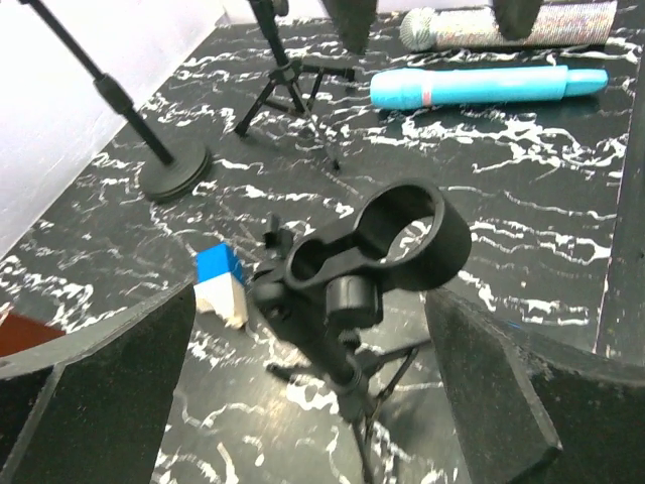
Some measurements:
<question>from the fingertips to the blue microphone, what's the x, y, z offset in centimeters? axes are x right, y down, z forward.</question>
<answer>10.0, -19.4, 29.7</answer>
